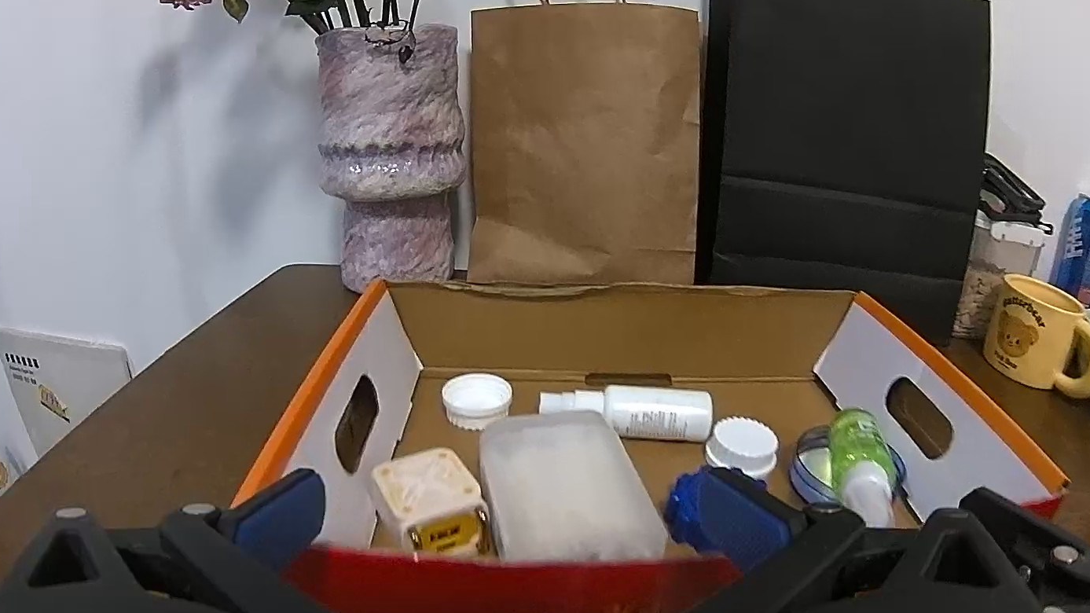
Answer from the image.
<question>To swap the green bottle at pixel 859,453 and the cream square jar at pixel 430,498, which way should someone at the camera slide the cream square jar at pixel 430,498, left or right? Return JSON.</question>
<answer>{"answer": "right"}</answer>
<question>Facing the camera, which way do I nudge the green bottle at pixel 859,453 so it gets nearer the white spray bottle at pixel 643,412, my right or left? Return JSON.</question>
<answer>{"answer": "right"}</answer>
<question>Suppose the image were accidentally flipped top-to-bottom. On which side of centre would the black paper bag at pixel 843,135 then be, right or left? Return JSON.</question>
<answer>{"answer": "right"}</answer>
